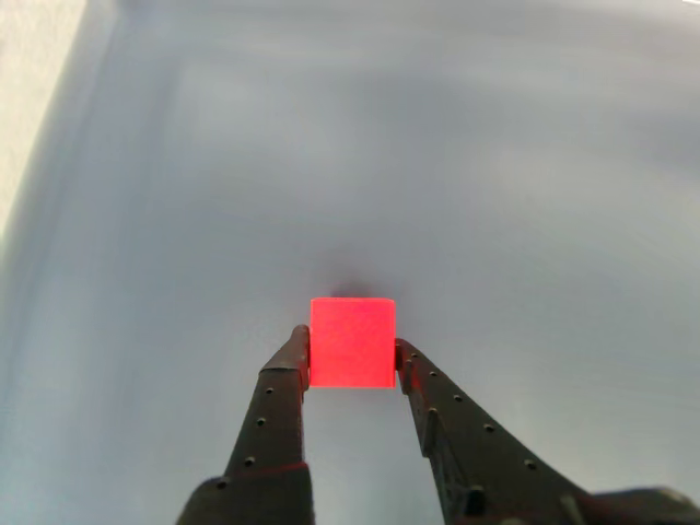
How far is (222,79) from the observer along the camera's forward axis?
0.548ft

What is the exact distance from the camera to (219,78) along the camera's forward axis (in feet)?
0.548

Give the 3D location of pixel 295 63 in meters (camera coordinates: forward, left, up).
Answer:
(0.169, 0.029, 0.125)

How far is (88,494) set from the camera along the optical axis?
0.455ft

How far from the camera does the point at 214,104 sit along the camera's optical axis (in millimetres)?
167

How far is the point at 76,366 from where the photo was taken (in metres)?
0.147

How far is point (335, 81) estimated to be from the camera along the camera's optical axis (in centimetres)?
17.1

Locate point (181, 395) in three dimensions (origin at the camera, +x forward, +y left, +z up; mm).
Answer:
(151, 90, -75)

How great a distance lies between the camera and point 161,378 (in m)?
0.151

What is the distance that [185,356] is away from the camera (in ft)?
0.503
